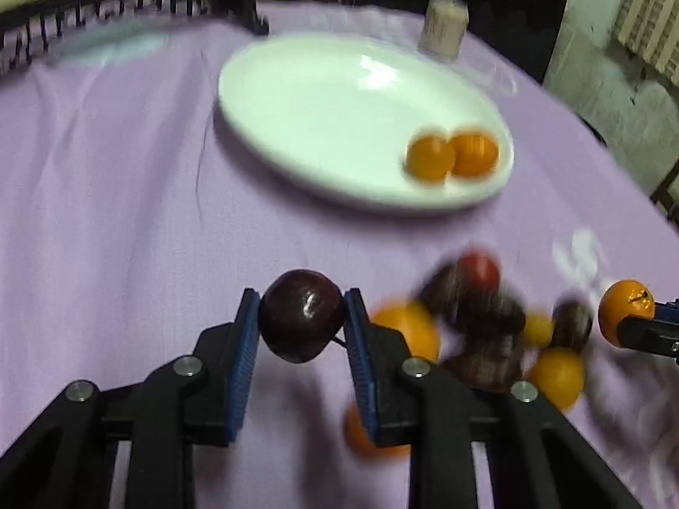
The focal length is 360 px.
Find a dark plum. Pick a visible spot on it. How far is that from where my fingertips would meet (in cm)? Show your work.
Where the fingertips would meet: pixel (299, 300), depth ~ 13.1 cm
Dark plum: pixel (301, 324), depth ~ 10.9 cm
Ahead = object depth - fingertip depth = 10.9 - 13.1 = -2.2 cm
Right of the fingertips ~ 0.1 cm
Down from the fingertips ~ 0.2 cm
Total distance = sqrt(ahead**2 + right**2 + down**2) = sqrt((-2.2)**2 + 0.1**2 + 0.2**2) = 2.2 cm
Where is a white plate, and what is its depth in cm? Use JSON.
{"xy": [300, 109], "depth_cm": 31.1}
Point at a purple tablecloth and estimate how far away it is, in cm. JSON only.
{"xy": [64, 215], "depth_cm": 20.0}
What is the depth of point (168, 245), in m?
0.200
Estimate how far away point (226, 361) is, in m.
0.086
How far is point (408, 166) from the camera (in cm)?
25.8
